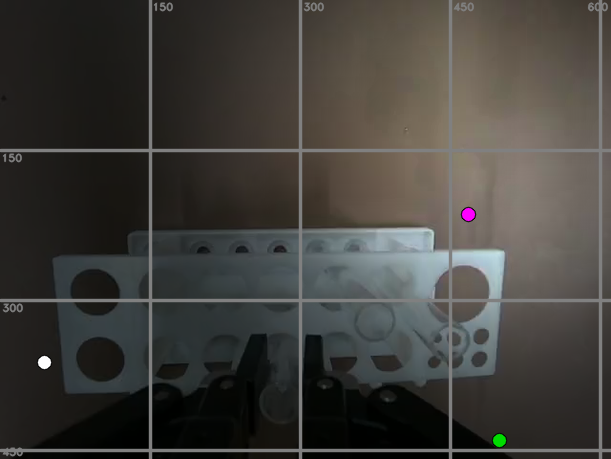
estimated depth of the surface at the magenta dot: 27.7cm
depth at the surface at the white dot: 27.0cm
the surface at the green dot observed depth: 30.8cm
